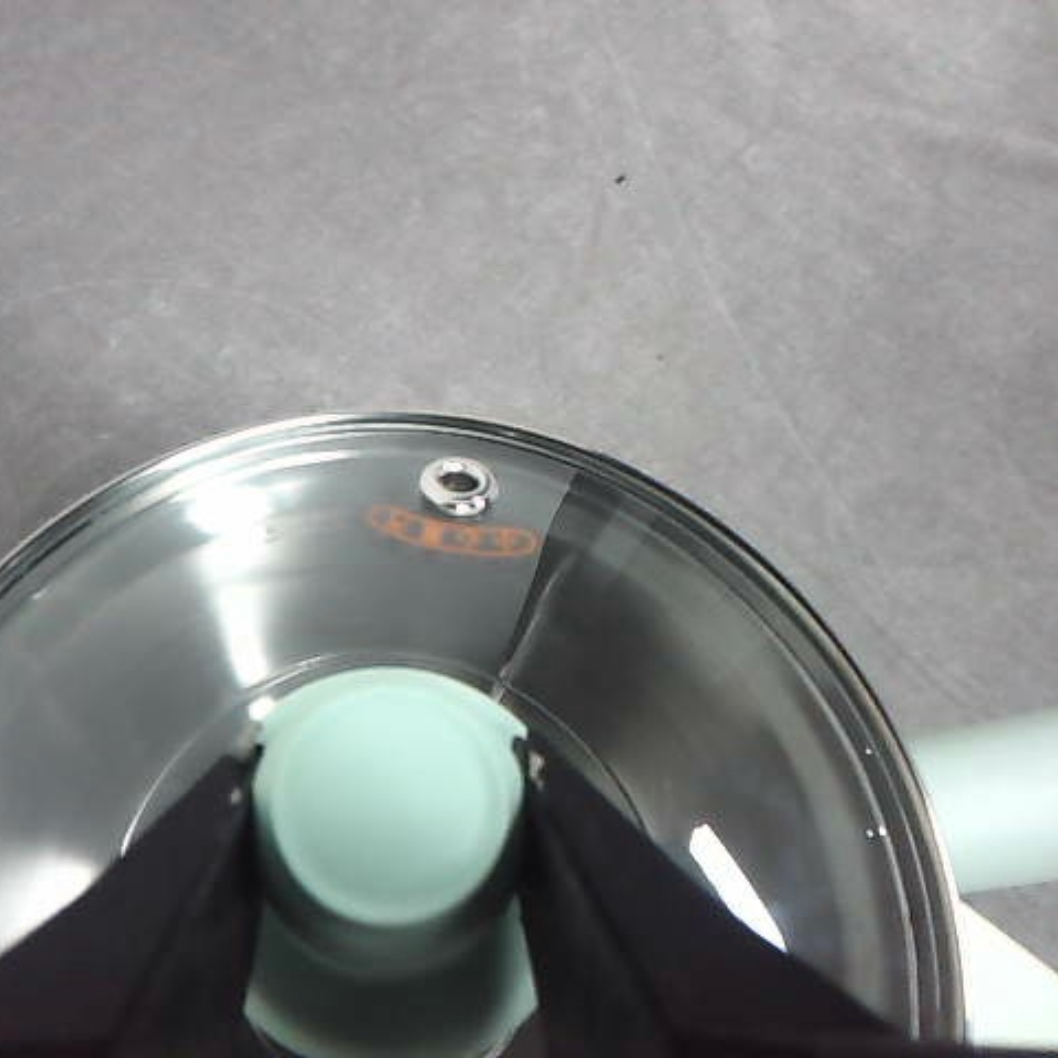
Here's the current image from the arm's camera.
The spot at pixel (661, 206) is 0.0 cm above the table.
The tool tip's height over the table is 17.3 cm.
